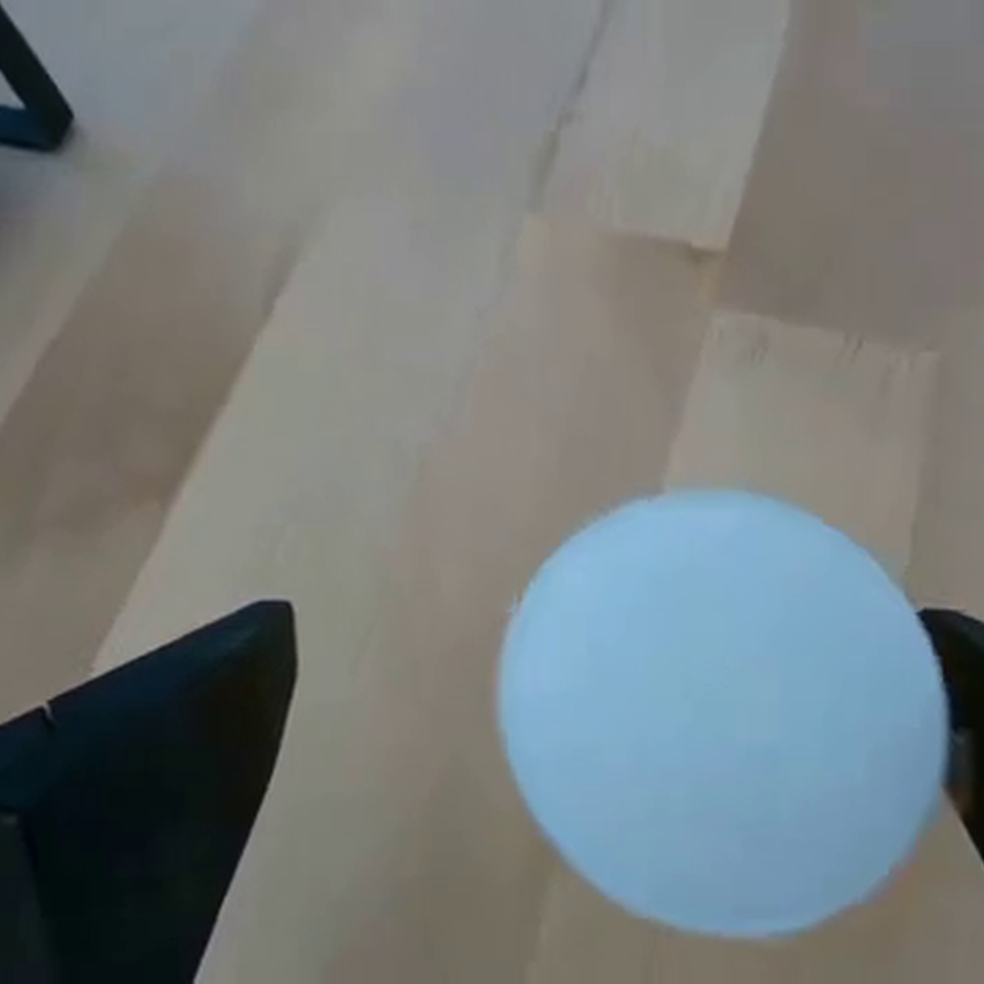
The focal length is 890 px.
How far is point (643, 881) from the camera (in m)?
0.08
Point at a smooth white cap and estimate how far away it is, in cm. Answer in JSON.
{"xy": [725, 701], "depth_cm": 8.7}
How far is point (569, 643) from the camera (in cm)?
9.1
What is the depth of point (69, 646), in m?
0.17
